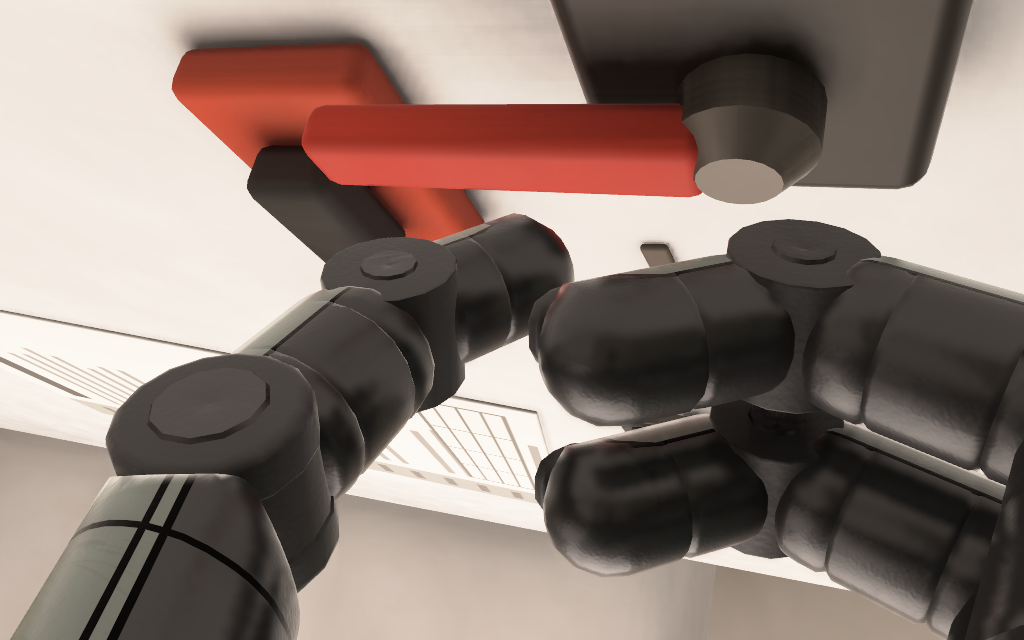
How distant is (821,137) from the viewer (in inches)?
5.84

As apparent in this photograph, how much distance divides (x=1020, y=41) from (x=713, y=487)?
13.3 cm

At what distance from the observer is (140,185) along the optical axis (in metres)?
0.339

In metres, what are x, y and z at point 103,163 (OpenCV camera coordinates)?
(-0.162, -0.062, 0.326)

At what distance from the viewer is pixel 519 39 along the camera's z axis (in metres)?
0.201

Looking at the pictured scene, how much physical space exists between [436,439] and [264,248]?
0.379 metres

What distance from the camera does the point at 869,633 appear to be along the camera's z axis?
2.309 m

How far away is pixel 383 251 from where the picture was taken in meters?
0.114

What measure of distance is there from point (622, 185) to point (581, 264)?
0.155 m

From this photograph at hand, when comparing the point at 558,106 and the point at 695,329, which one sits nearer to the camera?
the point at 695,329

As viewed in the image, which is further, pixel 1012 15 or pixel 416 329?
pixel 1012 15

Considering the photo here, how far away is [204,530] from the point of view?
0.070 metres

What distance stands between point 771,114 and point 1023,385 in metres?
0.081

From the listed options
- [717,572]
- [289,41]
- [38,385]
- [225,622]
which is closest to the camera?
[225,622]

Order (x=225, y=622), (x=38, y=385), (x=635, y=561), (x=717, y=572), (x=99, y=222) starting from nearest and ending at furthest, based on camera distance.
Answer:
(x=225, y=622), (x=635, y=561), (x=99, y=222), (x=38, y=385), (x=717, y=572)

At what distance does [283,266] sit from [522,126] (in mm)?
259

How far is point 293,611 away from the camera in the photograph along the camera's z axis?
74 millimetres

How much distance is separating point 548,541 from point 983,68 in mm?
1317

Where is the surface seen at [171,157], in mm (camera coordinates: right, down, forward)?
(-127, -61, 307)

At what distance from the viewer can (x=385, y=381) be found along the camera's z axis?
0.097m

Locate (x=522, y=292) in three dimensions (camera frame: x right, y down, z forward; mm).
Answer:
(1, -4, 116)

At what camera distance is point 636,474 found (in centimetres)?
9.4

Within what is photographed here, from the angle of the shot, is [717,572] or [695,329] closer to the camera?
[695,329]
